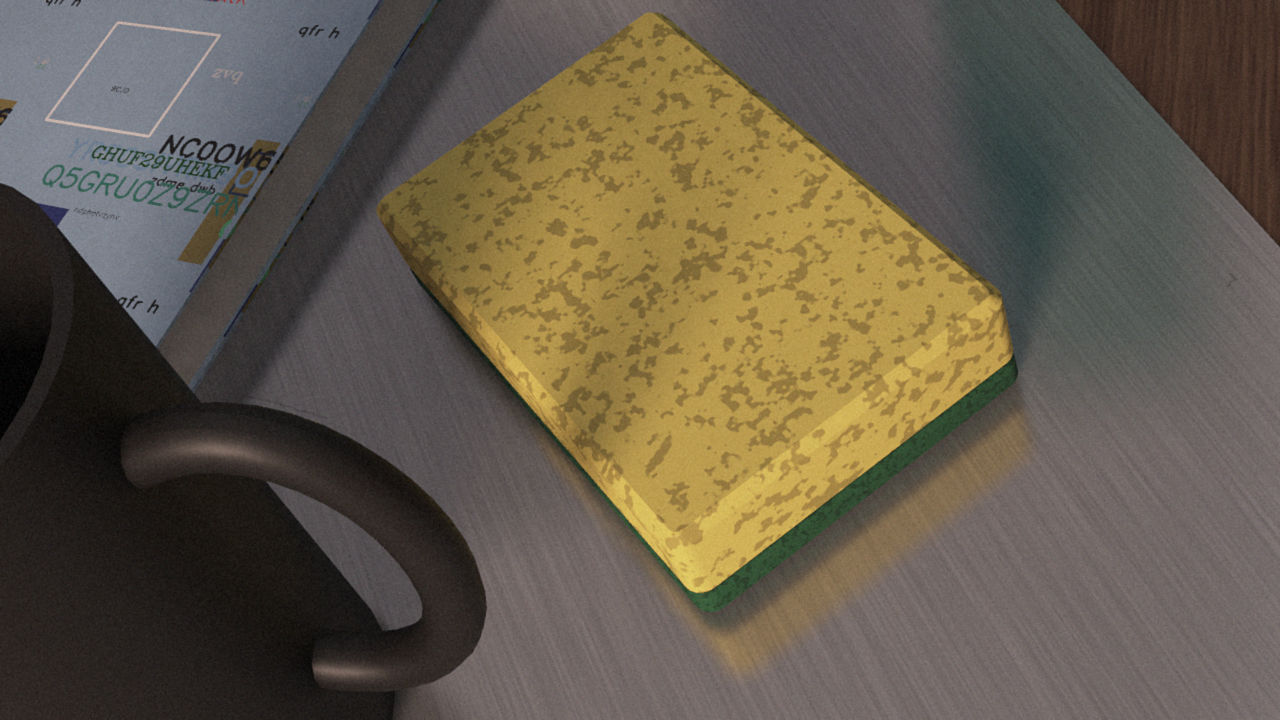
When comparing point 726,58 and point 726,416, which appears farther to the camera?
point 726,58

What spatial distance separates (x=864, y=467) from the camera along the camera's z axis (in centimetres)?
32.2

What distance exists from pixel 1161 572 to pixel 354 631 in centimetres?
13.7

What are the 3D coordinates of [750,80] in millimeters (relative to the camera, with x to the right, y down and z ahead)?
(24, -60, 399)

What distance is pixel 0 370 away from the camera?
30.7 centimetres

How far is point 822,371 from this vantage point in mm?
316

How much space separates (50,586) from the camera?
24.7cm

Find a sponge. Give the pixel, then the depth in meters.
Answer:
(700,303), 0.333 meters

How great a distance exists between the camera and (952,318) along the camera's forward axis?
31.5cm

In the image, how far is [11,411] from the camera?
0.315m

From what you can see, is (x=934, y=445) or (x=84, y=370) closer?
(x=84, y=370)

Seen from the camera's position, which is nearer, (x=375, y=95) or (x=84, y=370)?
(x=84, y=370)

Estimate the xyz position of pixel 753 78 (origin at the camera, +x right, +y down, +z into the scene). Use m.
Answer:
(0.024, -0.061, 0.399)

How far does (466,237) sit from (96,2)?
15.3cm

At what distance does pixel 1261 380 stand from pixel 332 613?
0.540ft

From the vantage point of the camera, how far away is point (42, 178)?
0.421 m

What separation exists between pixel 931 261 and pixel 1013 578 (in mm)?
57

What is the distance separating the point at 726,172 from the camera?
35.0 centimetres
